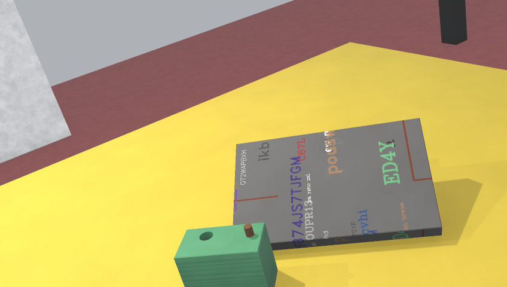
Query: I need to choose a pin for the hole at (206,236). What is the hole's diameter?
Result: Around 1.0 centimetres
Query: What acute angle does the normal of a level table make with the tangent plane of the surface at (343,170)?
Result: Around 60 degrees
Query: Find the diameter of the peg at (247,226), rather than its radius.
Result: Around 0.6 centimetres
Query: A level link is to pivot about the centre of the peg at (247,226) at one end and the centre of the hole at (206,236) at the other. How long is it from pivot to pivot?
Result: Around 3.3 centimetres
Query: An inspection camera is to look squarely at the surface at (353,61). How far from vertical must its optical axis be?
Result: Around 0 degrees
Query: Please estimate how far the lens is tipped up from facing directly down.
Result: Around 65 degrees
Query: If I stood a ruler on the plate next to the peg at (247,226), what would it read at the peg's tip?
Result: Around 0.7 centimetres
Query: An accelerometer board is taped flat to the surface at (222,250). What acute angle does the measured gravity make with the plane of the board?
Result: Around 88 degrees
